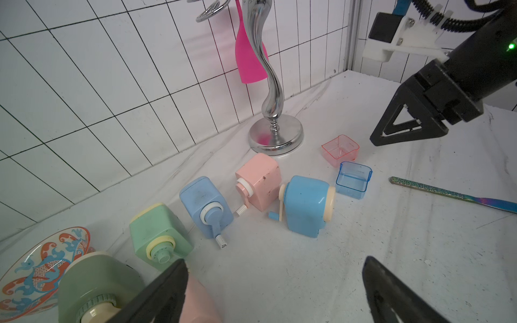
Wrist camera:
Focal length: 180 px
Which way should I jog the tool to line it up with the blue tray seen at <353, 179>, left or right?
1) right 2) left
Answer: 1
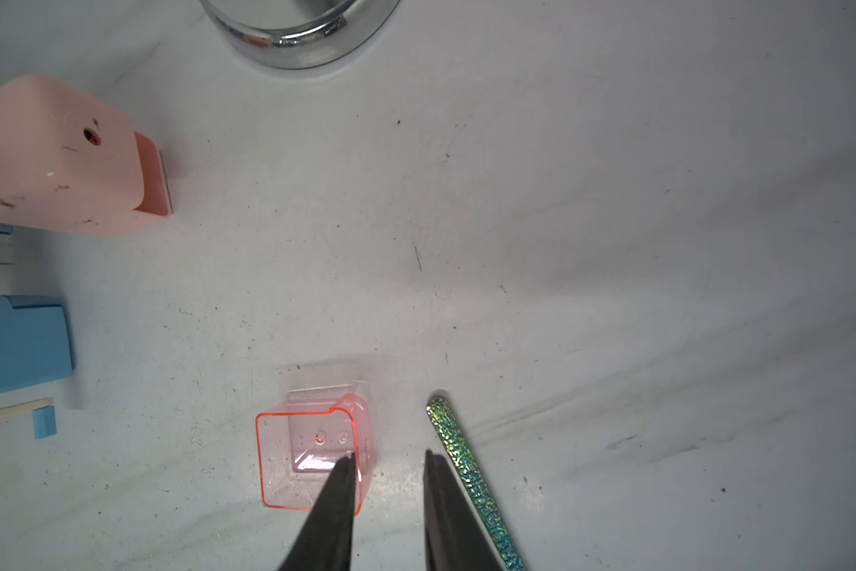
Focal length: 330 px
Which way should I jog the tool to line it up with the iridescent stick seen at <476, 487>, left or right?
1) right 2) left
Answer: 1
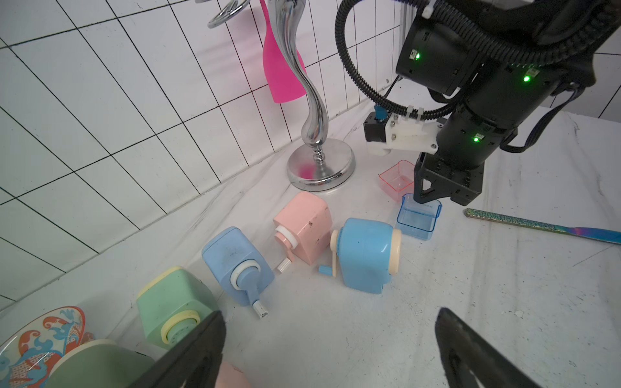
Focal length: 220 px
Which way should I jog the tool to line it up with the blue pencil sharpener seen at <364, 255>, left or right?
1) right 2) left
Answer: 1
